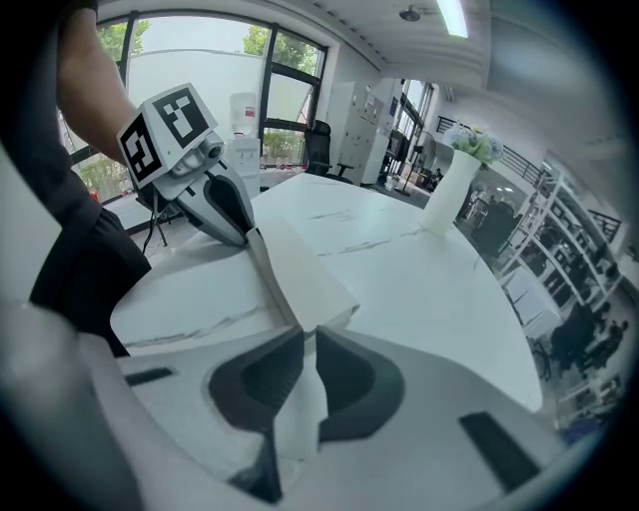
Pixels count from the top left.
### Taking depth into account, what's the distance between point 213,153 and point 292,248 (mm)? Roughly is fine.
151

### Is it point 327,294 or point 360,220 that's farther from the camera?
point 360,220

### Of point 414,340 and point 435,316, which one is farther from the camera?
point 435,316

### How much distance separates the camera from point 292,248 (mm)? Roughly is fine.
191

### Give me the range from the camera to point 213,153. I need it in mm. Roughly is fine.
136

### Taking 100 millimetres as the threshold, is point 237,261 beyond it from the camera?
yes

